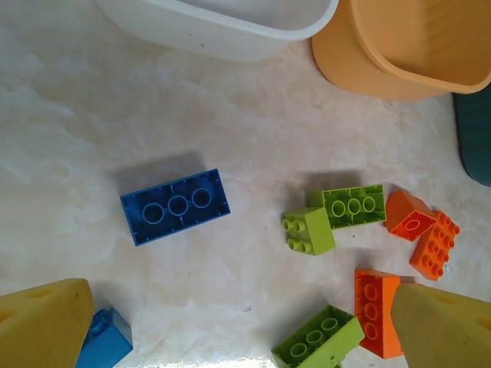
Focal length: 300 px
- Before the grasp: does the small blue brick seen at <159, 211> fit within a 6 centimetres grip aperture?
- Yes.
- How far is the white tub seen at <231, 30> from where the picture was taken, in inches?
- 6.7 inches.
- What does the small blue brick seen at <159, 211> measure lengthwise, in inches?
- 2.5 inches.
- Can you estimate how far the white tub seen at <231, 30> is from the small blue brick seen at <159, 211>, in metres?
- 0.115 metres.
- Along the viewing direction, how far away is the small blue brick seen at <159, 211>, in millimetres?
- 190 millimetres.
